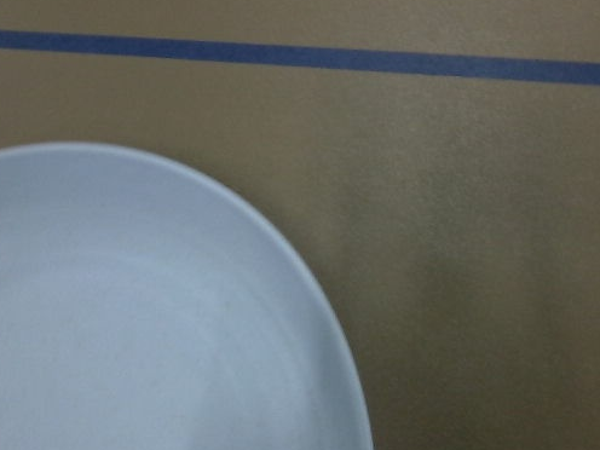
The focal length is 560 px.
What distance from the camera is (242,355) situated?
0.189 metres

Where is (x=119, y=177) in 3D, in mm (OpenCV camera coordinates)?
(-63, -17, 198)

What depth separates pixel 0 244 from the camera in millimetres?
209

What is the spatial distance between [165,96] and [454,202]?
0.413 ft

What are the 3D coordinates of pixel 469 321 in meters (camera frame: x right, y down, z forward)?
(0.057, 0.032, 0.184)

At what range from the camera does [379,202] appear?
20.5cm

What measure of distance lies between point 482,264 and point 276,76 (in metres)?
0.112

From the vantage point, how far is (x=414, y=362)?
0.596 ft

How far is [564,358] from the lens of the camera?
0.175 meters

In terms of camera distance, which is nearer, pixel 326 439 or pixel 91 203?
pixel 326 439

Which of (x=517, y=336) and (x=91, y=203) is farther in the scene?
(x=91, y=203)

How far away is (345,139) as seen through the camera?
0.216 m

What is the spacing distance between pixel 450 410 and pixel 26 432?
146mm

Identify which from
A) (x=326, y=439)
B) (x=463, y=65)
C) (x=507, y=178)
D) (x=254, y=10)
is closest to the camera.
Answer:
(x=326, y=439)

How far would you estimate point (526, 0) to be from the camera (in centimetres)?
22.8

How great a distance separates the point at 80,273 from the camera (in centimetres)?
20.8

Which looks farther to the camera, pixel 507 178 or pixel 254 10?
pixel 254 10

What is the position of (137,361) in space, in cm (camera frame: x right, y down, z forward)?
(-5.8, 4.8, 19.8)

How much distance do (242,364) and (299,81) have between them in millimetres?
115

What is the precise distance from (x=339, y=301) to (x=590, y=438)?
3.47 inches

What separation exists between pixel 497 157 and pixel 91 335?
0.529ft

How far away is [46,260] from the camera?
21.0 centimetres

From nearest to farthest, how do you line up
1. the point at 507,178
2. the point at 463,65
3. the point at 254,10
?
the point at 507,178, the point at 463,65, the point at 254,10
